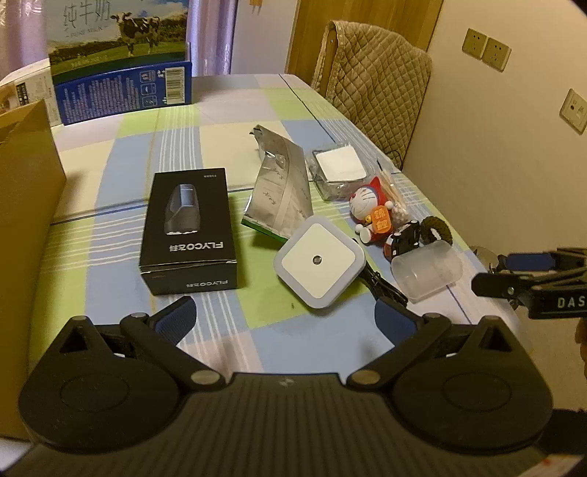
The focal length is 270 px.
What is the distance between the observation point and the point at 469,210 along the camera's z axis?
74.2cm

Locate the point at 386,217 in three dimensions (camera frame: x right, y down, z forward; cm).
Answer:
(10.5, -1.5, 27.6)

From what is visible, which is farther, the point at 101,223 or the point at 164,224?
the point at 101,223

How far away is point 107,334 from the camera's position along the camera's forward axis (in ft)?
0.254

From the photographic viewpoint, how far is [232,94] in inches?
20.65

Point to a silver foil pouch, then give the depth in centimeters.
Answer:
(283,193), 27.3 centimeters

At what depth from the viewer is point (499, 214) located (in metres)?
0.635

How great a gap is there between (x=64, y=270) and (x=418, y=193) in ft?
1.570

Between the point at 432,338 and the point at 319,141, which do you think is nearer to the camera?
the point at 432,338

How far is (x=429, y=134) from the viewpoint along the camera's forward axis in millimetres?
832

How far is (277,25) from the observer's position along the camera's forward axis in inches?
25.87

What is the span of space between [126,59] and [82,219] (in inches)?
12.17

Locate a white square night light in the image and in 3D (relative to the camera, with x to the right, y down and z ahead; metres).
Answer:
(318, 261), at (0.027, 0.024, 0.224)

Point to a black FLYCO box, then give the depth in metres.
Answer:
[189,233], 0.216 metres

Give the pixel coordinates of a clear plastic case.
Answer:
[426, 272]

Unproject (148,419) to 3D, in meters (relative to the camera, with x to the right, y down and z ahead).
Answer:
(-0.029, 0.039, 0.041)

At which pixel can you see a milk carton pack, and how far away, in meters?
(121, 59), 0.346 meters

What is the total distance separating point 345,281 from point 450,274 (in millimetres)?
138

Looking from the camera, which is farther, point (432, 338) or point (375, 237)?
point (375, 237)

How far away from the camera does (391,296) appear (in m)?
0.237

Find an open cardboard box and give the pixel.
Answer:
(26, 206)

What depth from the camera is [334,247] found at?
22.2 centimetres

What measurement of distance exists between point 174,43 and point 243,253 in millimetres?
398
